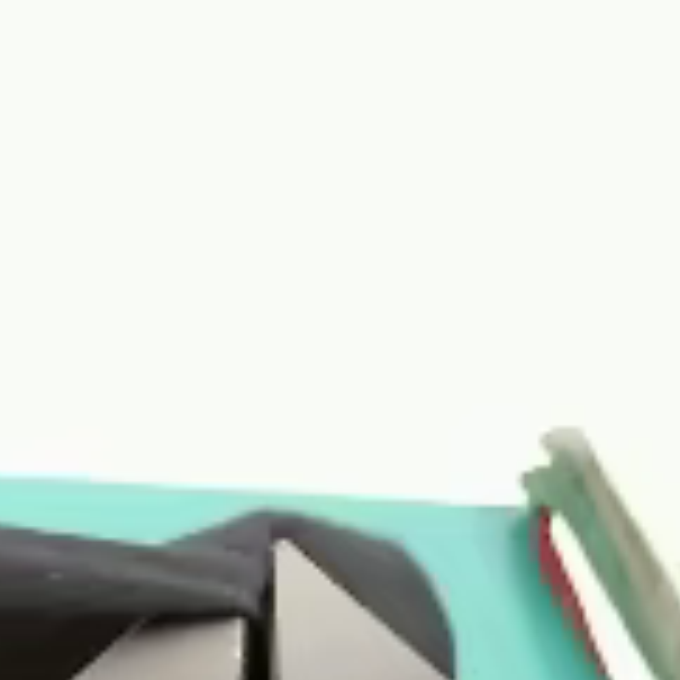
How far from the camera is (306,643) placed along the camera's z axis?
0.133 m

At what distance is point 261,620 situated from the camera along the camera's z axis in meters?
0.144

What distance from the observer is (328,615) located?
0.140m

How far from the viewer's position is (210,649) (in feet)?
0.423

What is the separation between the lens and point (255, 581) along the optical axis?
0.150 m

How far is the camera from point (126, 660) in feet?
0.410

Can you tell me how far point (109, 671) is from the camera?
0.401 feet

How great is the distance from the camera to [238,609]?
5.52 inches
